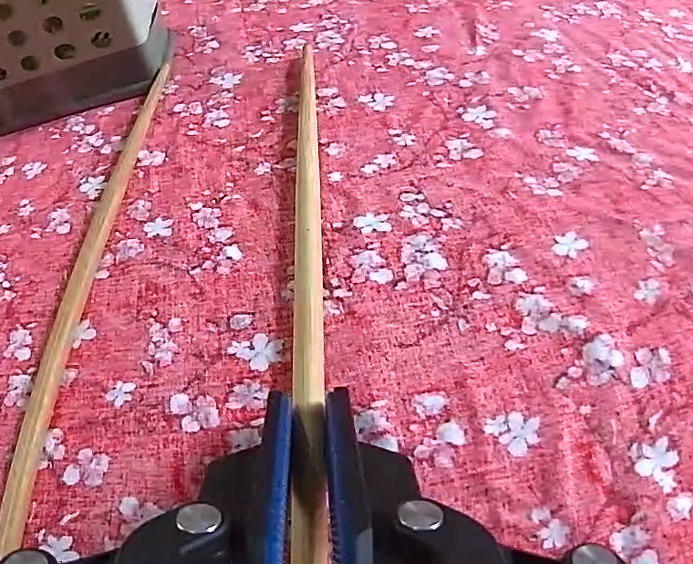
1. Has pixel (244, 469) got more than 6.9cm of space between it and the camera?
Yes.
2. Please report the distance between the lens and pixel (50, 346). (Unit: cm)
Close to 14.7cm.
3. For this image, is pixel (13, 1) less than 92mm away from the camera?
No.
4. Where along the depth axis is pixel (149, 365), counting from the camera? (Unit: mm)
Depth: 145mm.
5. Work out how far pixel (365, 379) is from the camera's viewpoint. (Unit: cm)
Pixel (365, 379) sits about 13.7cm away.
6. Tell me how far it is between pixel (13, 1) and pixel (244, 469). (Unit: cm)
I'd say 20.9cm.
